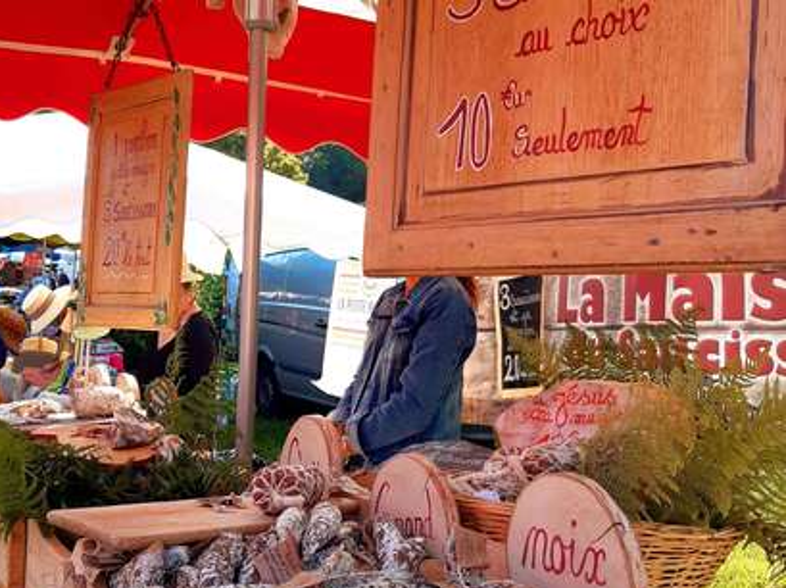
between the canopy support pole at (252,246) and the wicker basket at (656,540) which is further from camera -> the canopy support pole
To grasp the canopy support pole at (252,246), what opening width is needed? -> roughly 0.04 m
